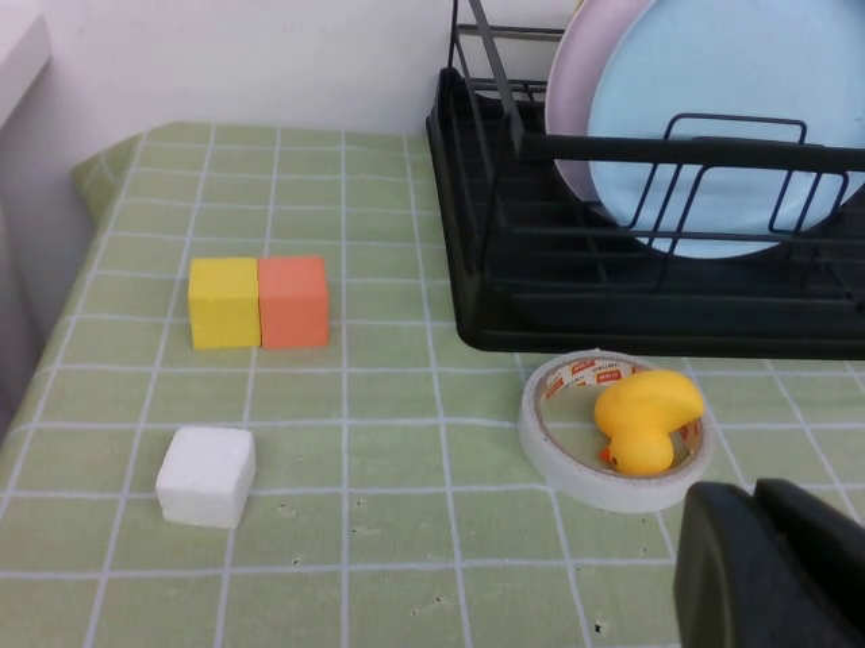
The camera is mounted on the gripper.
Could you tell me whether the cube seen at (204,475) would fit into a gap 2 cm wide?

no

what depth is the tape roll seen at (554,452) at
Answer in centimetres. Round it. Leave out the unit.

39

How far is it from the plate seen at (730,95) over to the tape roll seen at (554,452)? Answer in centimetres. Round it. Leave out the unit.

26

